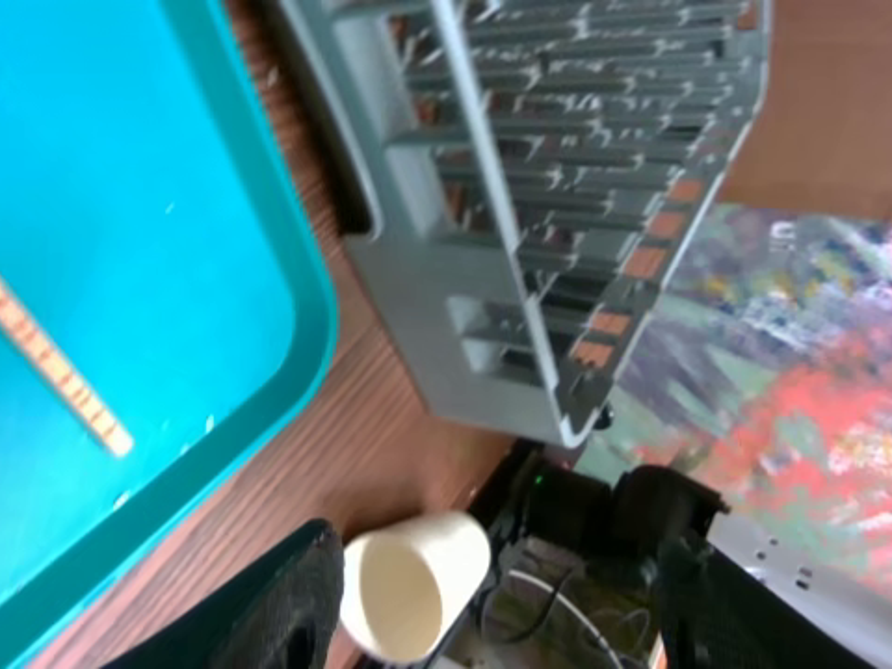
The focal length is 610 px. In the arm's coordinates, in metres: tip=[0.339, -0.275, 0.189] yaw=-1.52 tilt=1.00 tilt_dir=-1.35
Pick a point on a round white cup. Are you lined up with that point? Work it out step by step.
Round white cup: pixel (415, 569)
Where the gripper would land, going straight down: (5, 337)
Error right in the picture ≈ 0.151 m
Error up in the picture ≈ -0.177 m
Picture right, in the arm's axes = (cos(yaw), sin(yaw)) = (cos(-1.52), sin(-1.52)) = (0.051, -0.999)
Picture up, in the arm's axes = (-sin(yaw), cos(yaw)) = (0.999, 0.051)
Move = error right · picture right + error up · picture up = 0.151 · (0.051, -0.999) + (-0.177) · (0.999, 0.051) = (-0.169, -0.160) m
Goal = tip + move = (0.339, -0.275) + (-0.169, -0.160) = (0.170, -0.435) m
Distance to move = √((-0.169)² + (-0.160)²) = 0.233 m
Lined up (within 0.02 m)? 0.233 ≥ 0.02, so no
